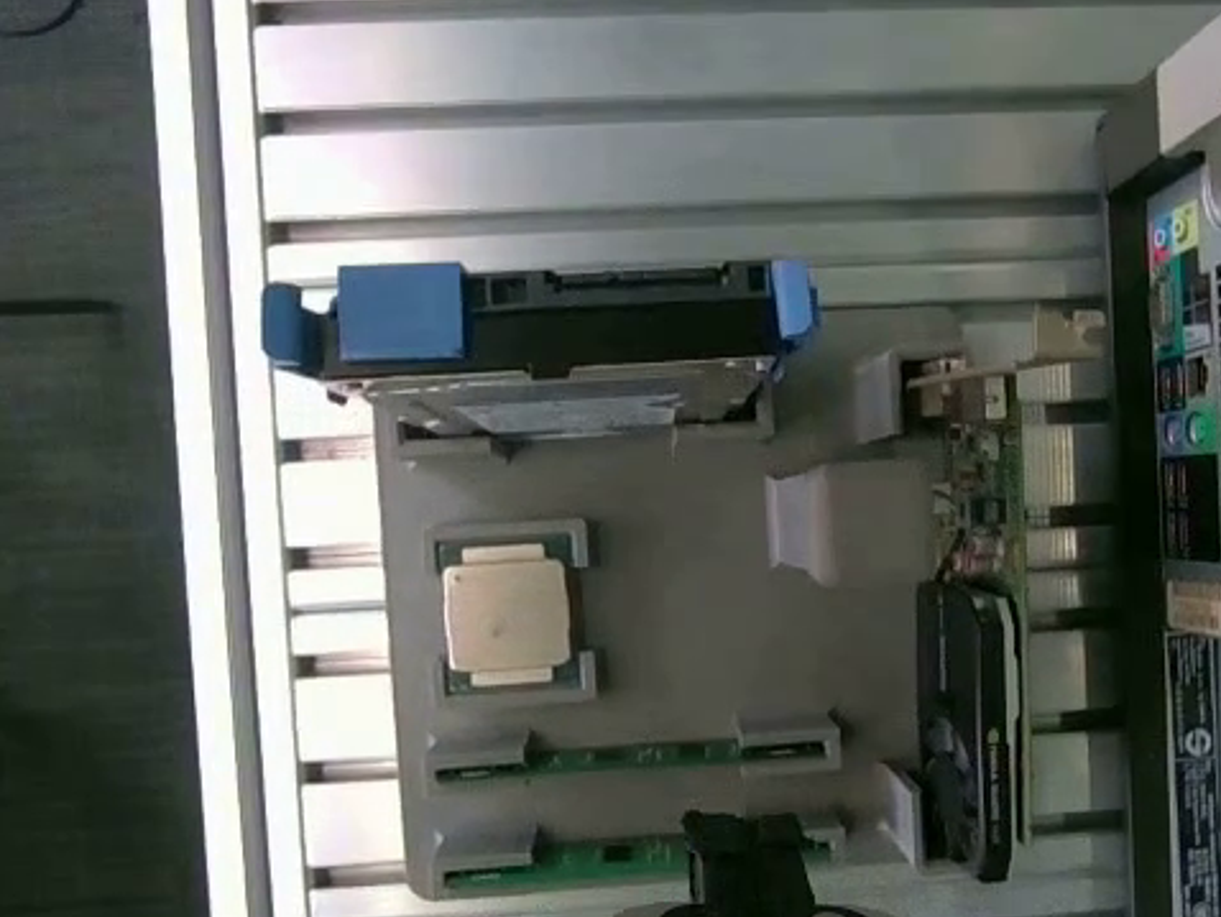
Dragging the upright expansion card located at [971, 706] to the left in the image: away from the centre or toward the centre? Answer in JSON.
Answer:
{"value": "toward the centre"}
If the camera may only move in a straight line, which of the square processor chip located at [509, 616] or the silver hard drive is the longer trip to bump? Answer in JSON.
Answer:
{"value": "the square processor chip"}
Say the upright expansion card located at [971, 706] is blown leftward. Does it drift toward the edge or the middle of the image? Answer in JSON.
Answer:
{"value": "the middle"}
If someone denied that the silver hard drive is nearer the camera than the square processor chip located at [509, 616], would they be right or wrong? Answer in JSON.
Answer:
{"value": "wrong"}
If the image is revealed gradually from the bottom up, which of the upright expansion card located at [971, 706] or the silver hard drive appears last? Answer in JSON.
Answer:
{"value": "the silver hard drive"}
